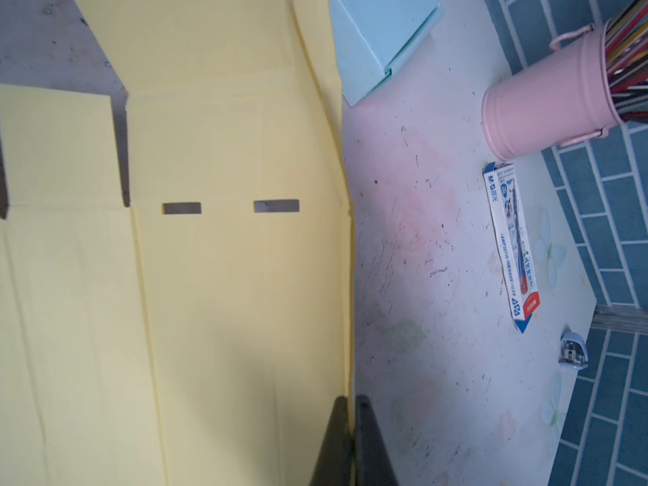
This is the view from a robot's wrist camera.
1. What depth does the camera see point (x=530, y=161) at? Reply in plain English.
Somewhere near 39.0 cm.
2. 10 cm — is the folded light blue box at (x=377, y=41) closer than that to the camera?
no
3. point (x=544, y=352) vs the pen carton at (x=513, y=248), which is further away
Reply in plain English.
Point (x=544, y=352) is deeper.
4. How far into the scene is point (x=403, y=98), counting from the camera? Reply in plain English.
About 26.7 cm from the camera.
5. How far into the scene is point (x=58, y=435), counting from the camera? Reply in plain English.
13.2 cm or so.
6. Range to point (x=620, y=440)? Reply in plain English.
Estimated at 39.7 cm.
